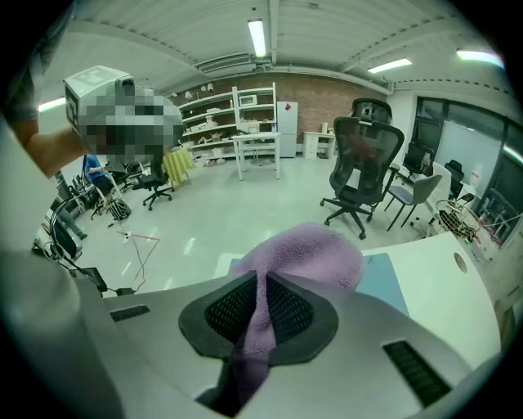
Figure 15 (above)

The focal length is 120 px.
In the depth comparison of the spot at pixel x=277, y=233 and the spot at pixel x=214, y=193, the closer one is the spot at pixel x=277, y=233.
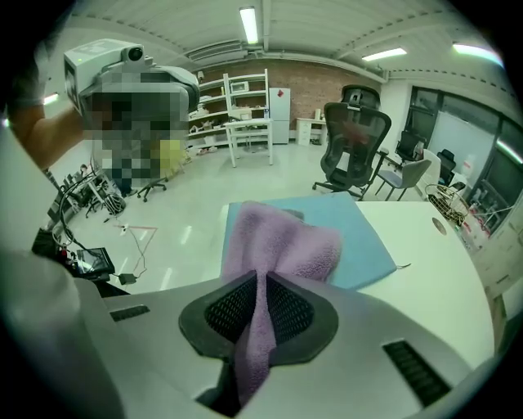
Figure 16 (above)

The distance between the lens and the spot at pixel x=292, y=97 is 9 feet.
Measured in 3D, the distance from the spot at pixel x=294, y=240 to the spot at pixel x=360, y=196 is 6 feet.
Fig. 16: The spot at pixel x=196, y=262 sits 3 feet from the camera.
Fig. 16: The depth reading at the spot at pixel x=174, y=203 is 5 feet.
